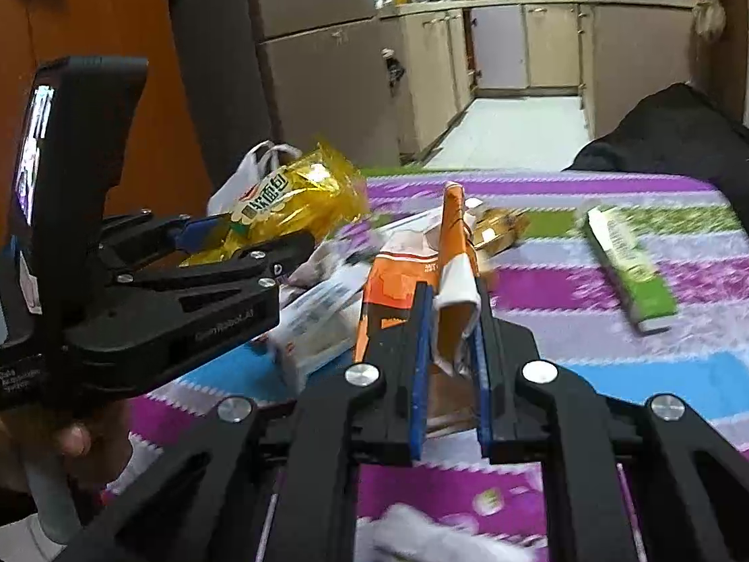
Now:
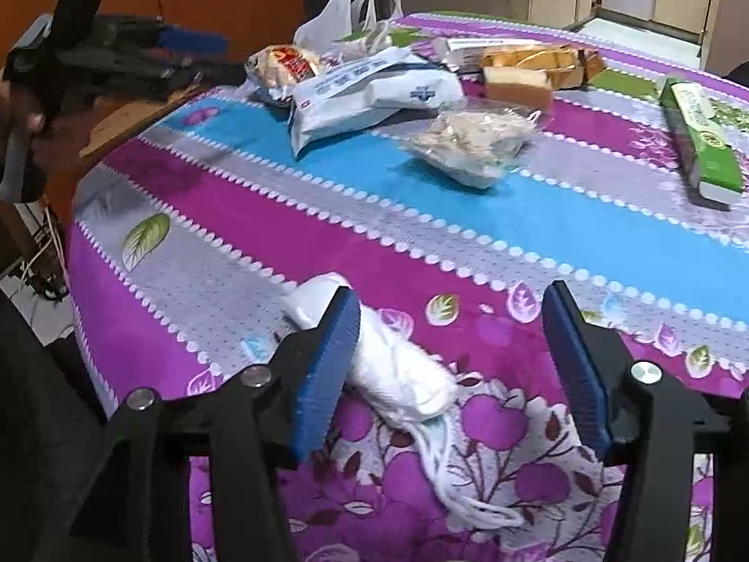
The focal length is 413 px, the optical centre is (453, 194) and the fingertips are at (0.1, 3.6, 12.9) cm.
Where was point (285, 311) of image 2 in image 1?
[374, 544]
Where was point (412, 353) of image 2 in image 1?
[485, 542]
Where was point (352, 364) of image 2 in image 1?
out of view
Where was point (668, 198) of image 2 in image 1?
[619, 340]
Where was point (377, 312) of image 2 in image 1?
[442, 520]
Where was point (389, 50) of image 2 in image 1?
[341, 268]
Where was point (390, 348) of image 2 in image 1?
[470, 544]
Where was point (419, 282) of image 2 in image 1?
[461, 486]
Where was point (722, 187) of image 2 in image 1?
[661, 317]
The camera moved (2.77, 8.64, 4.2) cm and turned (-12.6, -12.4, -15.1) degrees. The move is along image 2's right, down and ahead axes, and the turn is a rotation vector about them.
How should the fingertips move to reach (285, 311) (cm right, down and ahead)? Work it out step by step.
Same point in image 1: (374, 544)
Lens distortion: too large to triangulate
Estimated depth ~ 16.1 cm
Right of the camera ~ -7.1 cm
Down from the camera ~ 5.0 cm
From the fingertips = (right, down, depth) - fingertips = (-7.1, 5.0, 16.1) - (0.1, 3.6, 12.9) = (-7.2, 1.4, 3.2) cm
Would the fingertips close on that exact spot? no
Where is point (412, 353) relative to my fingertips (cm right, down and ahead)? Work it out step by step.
Same point in image 1: (485, 542)
Lens distortion: too large to triangulate
Estimated depth ~ 13.7 cm
Right of the camera ~ -1.4 cm
Down from the camera ~ 5.6 cm
From the fingertips = (right, down, depth) - fingertips = (-1.4, 5.6, 13.7) - (0.1, 3.6, 12.9) = (-1.5, 2.0, 0.8) cm
Would the fingertips close on that exact spot? no
